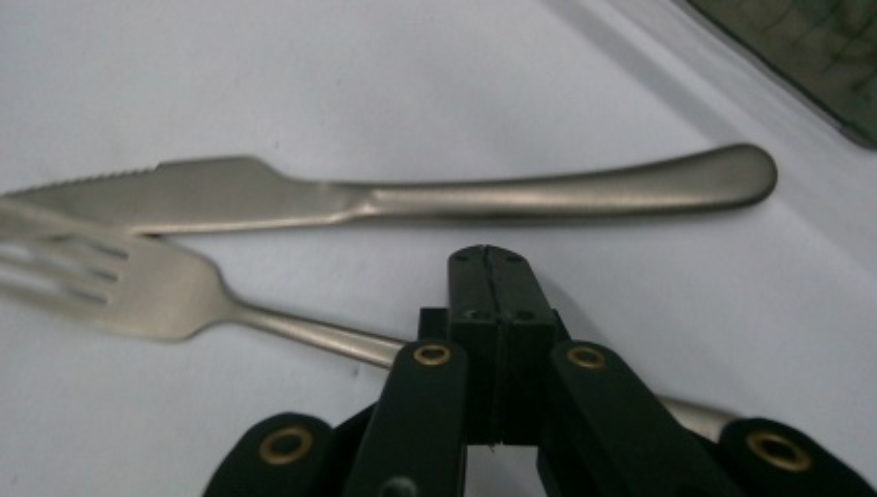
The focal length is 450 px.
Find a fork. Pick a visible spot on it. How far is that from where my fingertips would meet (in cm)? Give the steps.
Where the fingertips would meet: pixel (473, 274), depth: about 11.2 cm
Fork: pixel (127, 282), depth: about 11.0 cm
Ahead = object depth - fingertip depth = 11.0 - 11.2 = -0.2 cm
Right of the fingertips: about -8.5 cm
Down from the fingertips: about 0.2 cm
Straight-line distance = sqrt(ahead^2 + right^2 + down^2) = sqrt((-0.2)^2 + (-8.5)^2 + 0.2^2) = 8.5 cm
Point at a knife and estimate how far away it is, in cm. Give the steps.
Location: (226, 193)
Edge pixels: (28, 201), (776, 175)
Apparent size = sqrt((776 - 28)^2 + (201 - 175)^2) = 748 px
Real size: about 19.5 cm
Depth = focal length * real size / apparent size = 450 * 19.5 / 748 = 11.7 cm
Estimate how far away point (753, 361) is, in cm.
10.5
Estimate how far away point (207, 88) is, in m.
0.127
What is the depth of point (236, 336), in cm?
10.6
